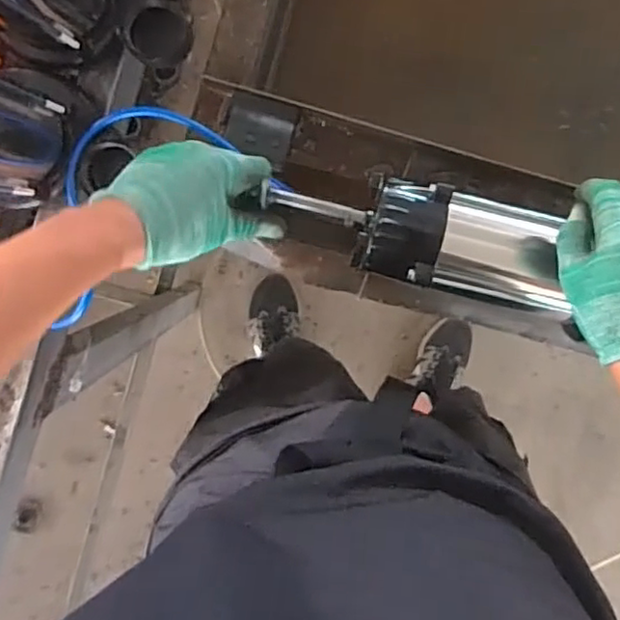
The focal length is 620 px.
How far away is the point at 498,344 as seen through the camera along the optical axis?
136.3 centimetres

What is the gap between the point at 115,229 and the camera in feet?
1.434

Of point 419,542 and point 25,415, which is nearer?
point 419,542

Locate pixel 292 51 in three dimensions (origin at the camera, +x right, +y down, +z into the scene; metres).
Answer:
(-0.023, -0.344, 0.786)

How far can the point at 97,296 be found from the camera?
3.970 feet

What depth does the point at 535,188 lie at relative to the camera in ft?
1.914

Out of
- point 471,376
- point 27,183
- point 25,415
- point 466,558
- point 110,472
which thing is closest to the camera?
point 466,558

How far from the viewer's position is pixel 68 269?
1.339 feet

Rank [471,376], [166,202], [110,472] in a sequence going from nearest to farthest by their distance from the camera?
1. [166,202]
2. [110,472]
3. [471,376]

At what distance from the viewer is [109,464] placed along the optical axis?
4.017ft

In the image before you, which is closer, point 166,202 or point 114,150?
point 166,202

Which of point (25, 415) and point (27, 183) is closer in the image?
point (27, 183)

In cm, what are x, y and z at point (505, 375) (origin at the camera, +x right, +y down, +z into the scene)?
(44.5, 14.1, 138.3)

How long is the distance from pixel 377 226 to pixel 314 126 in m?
0.136

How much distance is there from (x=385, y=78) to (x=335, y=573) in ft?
2.152

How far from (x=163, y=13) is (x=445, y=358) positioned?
95.9 centimetres

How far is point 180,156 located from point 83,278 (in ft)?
0.379

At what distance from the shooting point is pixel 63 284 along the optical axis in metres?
0.408

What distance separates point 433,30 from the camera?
777 millimetres

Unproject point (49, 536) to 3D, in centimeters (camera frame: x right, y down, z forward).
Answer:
(-49.8, 42.7, 140.4)

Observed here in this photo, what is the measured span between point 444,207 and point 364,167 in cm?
11.5

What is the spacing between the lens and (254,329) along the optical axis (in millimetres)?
1352

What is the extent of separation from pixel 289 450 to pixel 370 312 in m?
0.909
